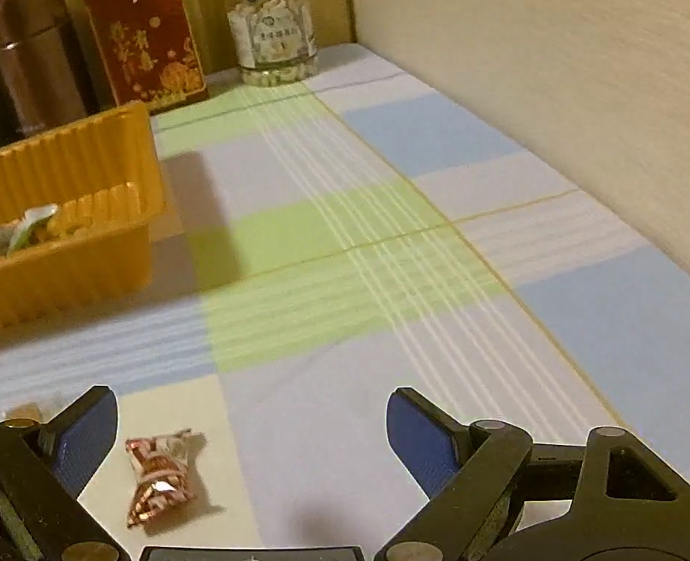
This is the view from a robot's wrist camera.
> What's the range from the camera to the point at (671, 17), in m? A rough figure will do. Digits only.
0.26
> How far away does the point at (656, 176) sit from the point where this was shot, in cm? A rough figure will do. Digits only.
33
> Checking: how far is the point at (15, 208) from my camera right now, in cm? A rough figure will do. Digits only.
44
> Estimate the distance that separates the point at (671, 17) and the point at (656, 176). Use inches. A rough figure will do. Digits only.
4
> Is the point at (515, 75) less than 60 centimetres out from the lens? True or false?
True
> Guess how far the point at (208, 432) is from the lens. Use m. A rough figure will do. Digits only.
0.26
